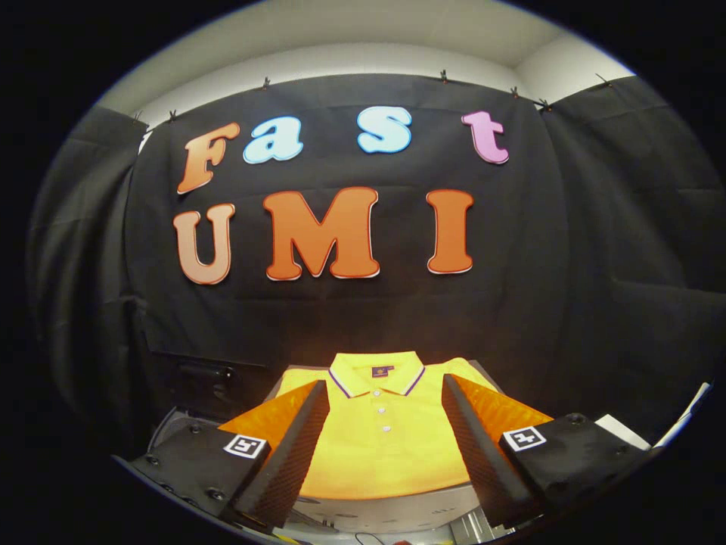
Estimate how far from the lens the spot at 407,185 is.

79.5 centimetres.

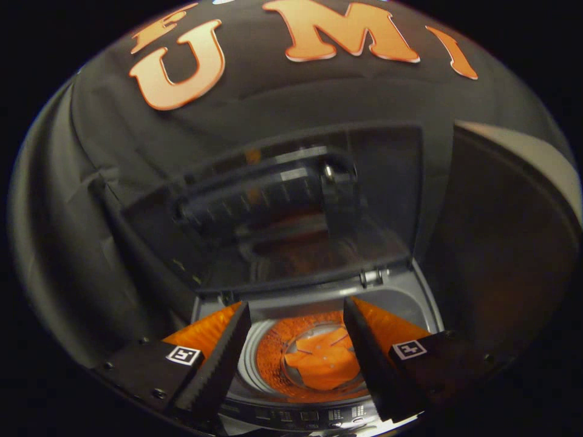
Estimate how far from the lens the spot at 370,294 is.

23.3 centimetres.

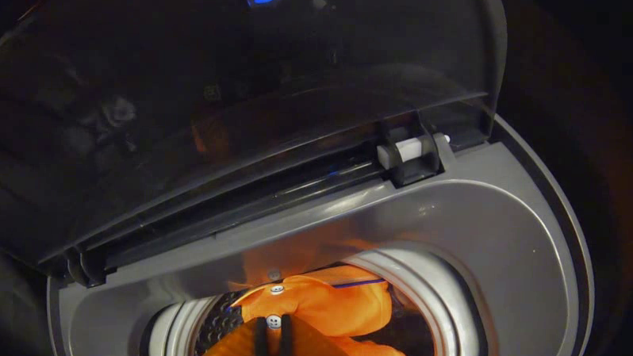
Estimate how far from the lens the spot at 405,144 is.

10.9 centimetres.

